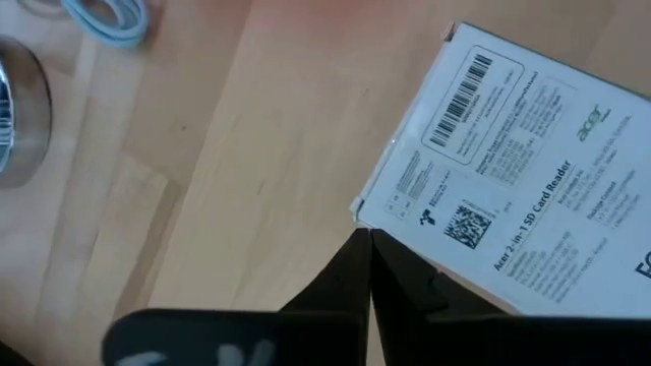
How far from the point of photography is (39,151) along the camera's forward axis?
0.196 meters

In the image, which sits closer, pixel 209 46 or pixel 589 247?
pixel 589 247

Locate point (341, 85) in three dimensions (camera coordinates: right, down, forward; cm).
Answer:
(0.6, -4.6, 14.9)

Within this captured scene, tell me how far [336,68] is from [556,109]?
88 millimetres

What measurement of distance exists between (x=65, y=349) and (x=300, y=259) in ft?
0.561

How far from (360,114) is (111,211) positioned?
0.152m

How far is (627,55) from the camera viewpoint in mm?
121

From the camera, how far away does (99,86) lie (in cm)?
18.3

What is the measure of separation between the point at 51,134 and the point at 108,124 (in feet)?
0.144

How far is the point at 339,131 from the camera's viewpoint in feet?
0.494

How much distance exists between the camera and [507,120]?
0.390ft

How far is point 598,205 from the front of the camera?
4.47 inches

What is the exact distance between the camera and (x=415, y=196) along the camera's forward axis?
0.422 feet

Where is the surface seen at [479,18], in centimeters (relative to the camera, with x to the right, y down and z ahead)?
(6.1, -6.8, 13.2)

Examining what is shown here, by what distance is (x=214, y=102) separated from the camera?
0.543ft

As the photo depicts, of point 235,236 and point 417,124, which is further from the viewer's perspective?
point 235,236

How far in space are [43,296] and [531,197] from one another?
276mm

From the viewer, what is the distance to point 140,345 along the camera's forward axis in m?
0.037

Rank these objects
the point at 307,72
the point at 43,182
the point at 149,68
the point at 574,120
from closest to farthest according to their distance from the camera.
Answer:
the point at 574,120
the point at 307,72
the point at 149,68
the point at 43,182

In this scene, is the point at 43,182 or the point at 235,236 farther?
the point at 43,182

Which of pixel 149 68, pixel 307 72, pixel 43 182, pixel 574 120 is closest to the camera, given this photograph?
pixel 574 120

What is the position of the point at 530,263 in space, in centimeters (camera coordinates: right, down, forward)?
(7.4, 2.8, 12.0)

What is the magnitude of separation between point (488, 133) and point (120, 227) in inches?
7.66
